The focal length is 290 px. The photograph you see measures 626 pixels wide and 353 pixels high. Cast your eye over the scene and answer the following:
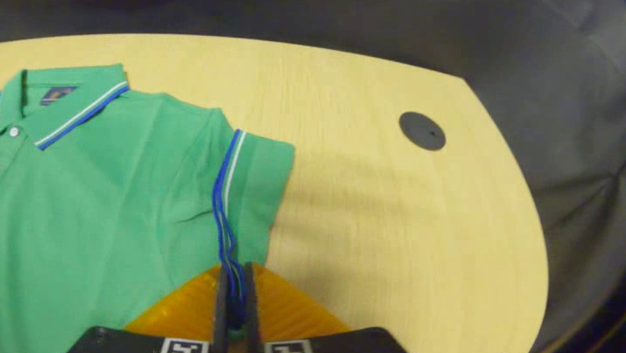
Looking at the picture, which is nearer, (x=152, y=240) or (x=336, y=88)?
(x=152, y=240)

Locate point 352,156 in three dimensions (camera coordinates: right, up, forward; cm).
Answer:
(3.0, 1.6, 20.6)

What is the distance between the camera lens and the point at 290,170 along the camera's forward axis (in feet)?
0.615

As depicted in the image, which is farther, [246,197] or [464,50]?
[464,50]

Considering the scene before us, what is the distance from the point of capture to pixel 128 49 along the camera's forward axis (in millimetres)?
238

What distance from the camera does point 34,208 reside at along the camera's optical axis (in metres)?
0.117

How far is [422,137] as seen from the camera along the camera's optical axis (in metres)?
0.240

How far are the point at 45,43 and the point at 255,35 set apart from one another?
1.068 ft

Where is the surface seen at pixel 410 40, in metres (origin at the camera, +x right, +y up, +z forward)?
(0.145, 0.196, 0.323)

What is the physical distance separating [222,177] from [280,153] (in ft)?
0.147

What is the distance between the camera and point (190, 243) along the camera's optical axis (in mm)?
147

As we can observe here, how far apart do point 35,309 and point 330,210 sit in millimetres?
193

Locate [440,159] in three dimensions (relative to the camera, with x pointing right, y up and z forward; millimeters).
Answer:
(114, 12, 229)

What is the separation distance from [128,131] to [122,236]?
98mm

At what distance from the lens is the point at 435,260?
0.169m

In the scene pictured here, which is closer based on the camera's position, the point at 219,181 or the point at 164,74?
the point at 219,181

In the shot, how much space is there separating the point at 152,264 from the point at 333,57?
293 millimetres

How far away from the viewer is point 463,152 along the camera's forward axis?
0.243m

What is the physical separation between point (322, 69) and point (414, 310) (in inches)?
10.15

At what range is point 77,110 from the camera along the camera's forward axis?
0.550 feet

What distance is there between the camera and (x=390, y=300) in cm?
14.7
